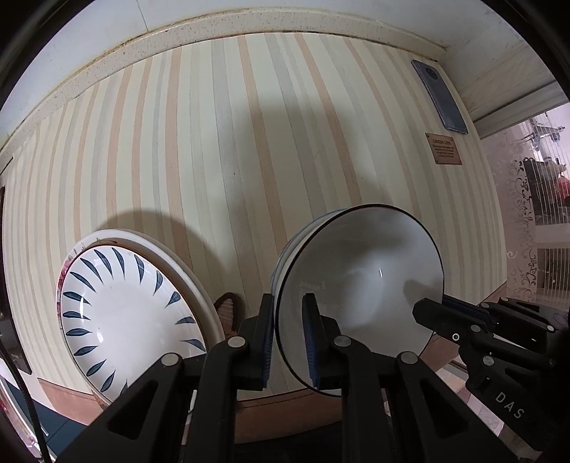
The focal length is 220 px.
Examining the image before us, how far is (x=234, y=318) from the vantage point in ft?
0.632

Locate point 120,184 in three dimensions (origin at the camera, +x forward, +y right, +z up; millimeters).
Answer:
(177, -177, 61)

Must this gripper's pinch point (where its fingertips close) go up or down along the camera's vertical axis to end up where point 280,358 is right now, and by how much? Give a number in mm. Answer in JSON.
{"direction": "down", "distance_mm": 84}

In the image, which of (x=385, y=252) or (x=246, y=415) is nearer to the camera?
(x=385, y=252)

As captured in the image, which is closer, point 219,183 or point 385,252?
point 385,252

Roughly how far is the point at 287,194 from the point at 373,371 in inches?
6.81

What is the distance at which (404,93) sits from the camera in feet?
0.769

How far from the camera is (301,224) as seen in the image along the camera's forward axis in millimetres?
205

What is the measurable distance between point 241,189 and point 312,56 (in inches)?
8.51

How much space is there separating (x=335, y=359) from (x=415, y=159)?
264 mm

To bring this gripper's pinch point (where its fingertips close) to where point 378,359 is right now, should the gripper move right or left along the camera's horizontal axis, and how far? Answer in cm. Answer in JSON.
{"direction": "right", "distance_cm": 3.3}

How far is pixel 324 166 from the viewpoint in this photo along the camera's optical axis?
0.690 feet

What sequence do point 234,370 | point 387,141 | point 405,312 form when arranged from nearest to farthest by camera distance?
point 234,370, point 405,312, point 387,141

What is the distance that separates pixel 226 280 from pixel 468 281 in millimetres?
335

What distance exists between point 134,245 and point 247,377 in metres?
0.148

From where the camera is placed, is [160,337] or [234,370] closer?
[234,370]

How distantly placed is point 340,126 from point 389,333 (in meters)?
0.212

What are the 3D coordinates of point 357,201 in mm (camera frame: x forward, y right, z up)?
(214, 74, 41)

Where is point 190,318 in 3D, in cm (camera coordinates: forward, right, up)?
(15.5, -7.7, -6.2)

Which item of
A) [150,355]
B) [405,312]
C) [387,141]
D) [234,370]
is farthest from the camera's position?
[387,141]

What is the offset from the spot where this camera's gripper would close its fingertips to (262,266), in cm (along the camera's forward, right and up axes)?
(6.8, -2.2, 1.2)

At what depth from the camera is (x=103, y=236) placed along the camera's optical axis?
0.475ft

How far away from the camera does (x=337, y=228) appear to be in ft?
0.476

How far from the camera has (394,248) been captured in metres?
0.143

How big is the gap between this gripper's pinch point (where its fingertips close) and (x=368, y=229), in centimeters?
7.3

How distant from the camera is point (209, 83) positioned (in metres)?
0.194

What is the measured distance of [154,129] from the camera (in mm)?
184
